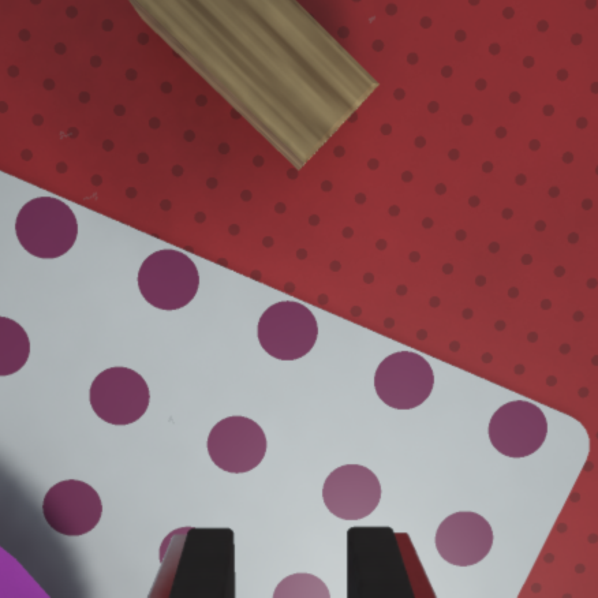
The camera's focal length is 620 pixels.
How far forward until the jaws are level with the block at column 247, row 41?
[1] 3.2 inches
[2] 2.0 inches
2
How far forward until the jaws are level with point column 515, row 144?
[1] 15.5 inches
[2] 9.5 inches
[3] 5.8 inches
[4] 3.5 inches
4
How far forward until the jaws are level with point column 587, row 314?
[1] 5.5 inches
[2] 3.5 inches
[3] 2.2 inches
2
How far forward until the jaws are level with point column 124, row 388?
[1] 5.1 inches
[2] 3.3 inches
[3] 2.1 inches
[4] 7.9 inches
2
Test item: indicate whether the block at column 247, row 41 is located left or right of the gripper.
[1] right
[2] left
2
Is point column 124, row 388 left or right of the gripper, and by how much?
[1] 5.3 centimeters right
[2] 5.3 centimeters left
2
